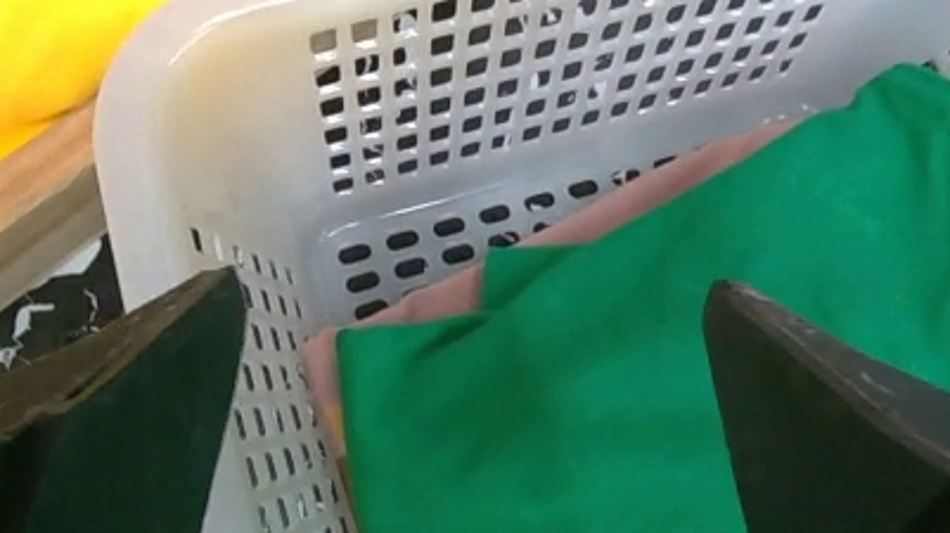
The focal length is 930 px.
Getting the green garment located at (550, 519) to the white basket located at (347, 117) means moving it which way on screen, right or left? Left
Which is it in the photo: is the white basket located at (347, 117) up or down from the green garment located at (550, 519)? Up
